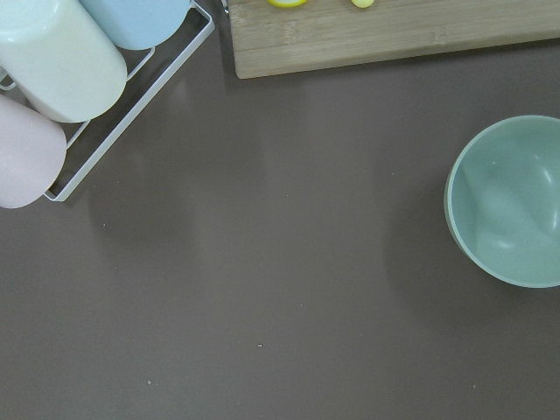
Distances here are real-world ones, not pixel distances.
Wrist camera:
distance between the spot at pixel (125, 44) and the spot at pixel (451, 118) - 0.285 m.
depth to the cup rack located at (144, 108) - 0.390 m.
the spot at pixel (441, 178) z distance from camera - 0.375 m.
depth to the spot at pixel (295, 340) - 0.376 m.
